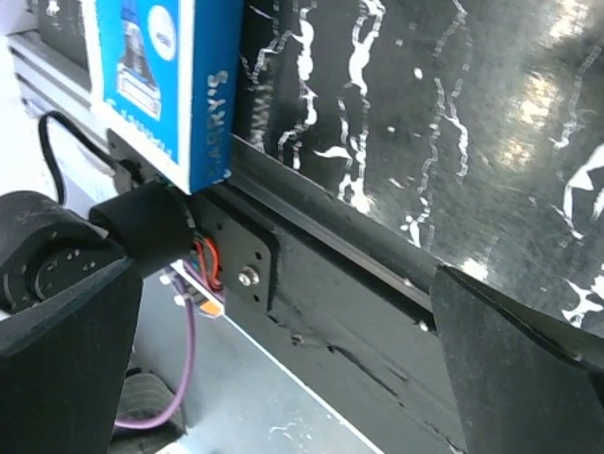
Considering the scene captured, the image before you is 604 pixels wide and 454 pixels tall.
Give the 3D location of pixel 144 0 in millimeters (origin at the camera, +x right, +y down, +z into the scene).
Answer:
(-85, -121, 273)

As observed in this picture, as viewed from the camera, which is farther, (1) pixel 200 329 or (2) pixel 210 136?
(1) pixel 200 329

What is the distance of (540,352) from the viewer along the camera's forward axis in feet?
0.28

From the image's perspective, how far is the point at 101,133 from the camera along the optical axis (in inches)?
18.02

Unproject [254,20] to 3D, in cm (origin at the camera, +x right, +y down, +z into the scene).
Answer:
(-2.5, -10.8, 26.8)

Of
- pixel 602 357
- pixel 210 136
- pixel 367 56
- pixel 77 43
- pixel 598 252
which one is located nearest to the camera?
pixel 602 357

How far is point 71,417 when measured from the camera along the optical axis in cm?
10.4

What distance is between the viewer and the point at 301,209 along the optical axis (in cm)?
32.7

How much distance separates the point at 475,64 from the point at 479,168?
0.04 m

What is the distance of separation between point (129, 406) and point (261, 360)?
29.0 centimetres

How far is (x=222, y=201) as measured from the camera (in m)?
0.36

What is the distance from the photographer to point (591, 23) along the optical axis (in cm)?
16.5

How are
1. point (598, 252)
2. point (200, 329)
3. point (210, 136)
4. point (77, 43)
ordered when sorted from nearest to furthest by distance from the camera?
point (598, 252)
point (210, 136)
point (77, 43)
point (200, 329)

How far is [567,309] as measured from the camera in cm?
21.4

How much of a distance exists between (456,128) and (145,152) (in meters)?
0.21

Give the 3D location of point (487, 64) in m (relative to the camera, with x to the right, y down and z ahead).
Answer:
(0.069, -0.061, 0.194)

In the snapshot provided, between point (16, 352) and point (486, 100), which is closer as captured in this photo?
point (16, 352)

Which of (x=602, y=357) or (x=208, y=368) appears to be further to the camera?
(x=208, y=368)

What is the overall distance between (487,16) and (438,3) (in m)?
0.02

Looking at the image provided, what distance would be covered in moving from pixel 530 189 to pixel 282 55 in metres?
0.14

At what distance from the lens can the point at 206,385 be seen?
1.714ft

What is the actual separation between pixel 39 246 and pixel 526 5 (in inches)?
10.69

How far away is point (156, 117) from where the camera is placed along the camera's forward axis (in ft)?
1.03
